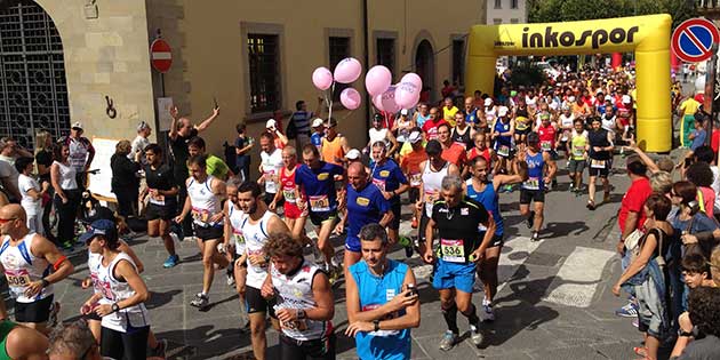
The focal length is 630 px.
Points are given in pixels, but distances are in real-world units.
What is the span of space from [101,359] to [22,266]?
7.07 feet

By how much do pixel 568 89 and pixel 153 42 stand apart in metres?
14.5

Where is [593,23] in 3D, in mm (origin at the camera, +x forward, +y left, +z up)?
(16344, -6105, 4090)

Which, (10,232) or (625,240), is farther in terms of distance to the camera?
(625,240)

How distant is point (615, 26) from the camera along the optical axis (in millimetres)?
15867

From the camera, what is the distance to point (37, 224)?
8484 millimetres

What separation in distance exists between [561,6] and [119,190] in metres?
57.5

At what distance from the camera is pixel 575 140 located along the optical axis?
12.1m

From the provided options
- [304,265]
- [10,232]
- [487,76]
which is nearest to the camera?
[304,265]

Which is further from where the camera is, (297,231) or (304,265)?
(297,231)

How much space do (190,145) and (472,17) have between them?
63.1 ft

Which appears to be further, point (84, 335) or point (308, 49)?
point (308, 49)

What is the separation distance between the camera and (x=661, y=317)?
5.08 m

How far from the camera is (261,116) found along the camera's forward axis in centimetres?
1377

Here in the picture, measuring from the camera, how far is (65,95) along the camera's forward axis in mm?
12344

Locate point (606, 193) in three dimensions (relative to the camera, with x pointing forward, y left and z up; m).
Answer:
(11.80, -4.65, -0.26)

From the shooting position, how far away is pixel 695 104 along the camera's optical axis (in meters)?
15.2

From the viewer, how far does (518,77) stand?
1284 inches

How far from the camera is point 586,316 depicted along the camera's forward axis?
6.70 meters

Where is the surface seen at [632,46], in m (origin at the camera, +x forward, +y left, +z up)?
(15.76, -6.86, 3.37)

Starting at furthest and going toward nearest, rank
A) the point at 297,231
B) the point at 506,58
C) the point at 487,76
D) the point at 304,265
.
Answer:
1. the point at 506,58
2. the point at 487,76
3. the point at 297,231
4. the point at 304,265

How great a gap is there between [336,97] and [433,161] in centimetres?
978

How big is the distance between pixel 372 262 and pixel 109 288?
2.13 meters
